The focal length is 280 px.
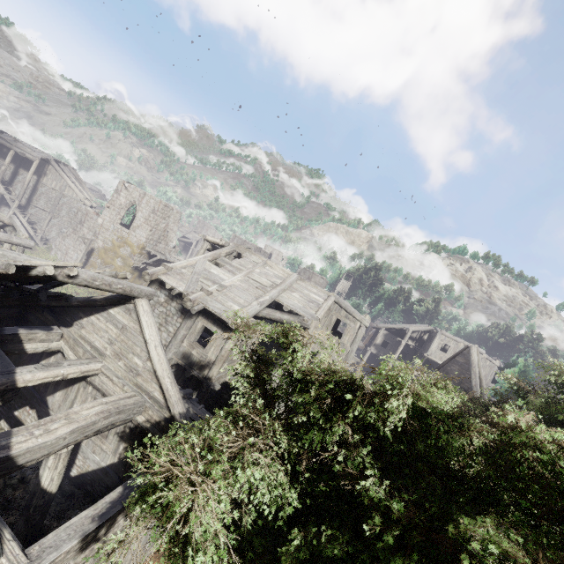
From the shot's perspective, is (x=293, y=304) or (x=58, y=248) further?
(x=58, y=248)

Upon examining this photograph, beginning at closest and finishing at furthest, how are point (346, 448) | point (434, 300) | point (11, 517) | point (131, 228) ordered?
1. point (346, 448)
2. point (11, 517)
3. point (131, 228)
4. point (434, 300)

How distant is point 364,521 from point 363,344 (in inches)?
2075

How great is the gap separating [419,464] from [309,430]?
1850 mm

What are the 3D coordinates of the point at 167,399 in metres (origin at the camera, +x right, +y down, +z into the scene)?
(-3.41, 3.51, 8.41)

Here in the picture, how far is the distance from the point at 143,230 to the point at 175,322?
62.2 ft

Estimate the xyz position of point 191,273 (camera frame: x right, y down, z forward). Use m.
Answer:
(-4.37, -0.41, 13.65)

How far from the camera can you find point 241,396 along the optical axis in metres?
6.12

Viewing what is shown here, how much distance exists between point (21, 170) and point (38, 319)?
115ft

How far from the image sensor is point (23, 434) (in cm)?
595

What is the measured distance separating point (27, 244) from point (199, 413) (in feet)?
59.0

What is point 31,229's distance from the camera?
33188 millimetres

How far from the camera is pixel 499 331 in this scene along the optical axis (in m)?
72.7

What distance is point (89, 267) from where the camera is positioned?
94.9ft

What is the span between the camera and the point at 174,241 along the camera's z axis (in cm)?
3378

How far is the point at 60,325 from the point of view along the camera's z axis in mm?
10141

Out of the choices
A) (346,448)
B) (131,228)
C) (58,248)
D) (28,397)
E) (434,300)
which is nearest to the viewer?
(346,448)

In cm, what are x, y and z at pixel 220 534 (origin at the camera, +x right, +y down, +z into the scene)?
(-68, 280, 312)

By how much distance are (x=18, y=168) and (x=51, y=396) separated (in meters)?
37.1

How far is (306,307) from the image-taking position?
14.3 metres

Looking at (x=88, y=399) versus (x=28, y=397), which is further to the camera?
(x=28, y=397)

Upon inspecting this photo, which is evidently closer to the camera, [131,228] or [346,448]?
[346,448]

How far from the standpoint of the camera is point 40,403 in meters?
10.4
